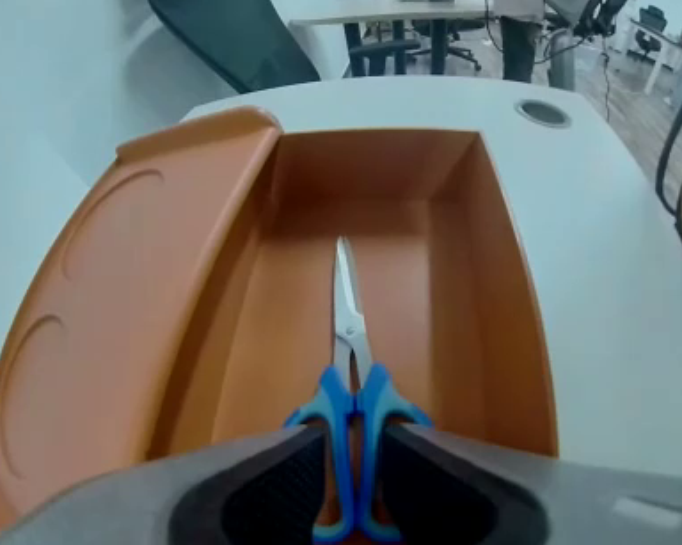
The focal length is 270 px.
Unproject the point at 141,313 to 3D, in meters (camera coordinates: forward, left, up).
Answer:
(0.089, 0.076, -0.014)

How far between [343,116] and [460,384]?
10.90 inches

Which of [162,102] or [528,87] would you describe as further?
[162,102]

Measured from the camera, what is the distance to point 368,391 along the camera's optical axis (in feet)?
0.369

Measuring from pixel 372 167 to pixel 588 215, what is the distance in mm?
162

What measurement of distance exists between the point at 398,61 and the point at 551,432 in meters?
1.531

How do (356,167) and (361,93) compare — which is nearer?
(356,167)

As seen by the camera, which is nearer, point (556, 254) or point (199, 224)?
point (199, 224)

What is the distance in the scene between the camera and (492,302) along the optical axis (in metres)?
0.108

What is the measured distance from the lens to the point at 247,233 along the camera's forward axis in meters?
0.152

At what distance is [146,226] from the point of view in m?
0.119

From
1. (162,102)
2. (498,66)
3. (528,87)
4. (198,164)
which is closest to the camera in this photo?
(198,164)

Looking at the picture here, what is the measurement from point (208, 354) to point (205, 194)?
7.5cm

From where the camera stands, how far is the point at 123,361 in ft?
0.258

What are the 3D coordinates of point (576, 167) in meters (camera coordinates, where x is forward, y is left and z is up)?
(0.178, -0.199, 0.096)

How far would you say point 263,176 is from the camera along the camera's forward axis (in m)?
0.152

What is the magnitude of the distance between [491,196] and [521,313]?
61 millimetres

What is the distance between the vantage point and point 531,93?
0.253 metres

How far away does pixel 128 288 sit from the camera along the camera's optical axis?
98 millimetres

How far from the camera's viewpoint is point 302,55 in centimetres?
77.8

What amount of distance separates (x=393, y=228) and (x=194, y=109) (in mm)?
443

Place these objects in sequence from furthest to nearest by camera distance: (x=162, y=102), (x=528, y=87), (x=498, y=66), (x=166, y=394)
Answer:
(x=498, y=66)
(x=162, y=102)
(x=528, y=87)
(x=166, y=394)

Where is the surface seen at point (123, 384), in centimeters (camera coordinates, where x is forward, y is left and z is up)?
(7.4, 7.5, -3.6)
